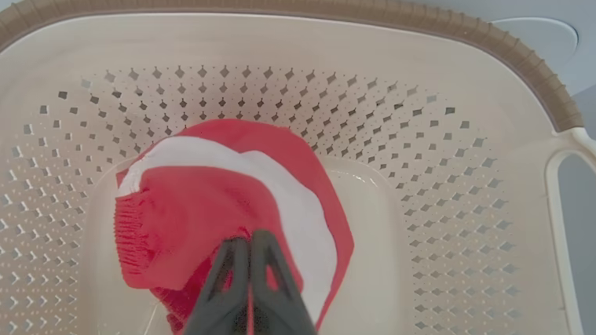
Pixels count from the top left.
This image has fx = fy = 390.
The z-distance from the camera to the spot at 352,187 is 28.9 cm.
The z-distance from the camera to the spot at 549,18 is 25.5 cm.
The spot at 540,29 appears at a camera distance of 26.5 cm.
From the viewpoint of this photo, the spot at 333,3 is 19.9 cm away.
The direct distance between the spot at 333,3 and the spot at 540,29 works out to 15.1 cm.
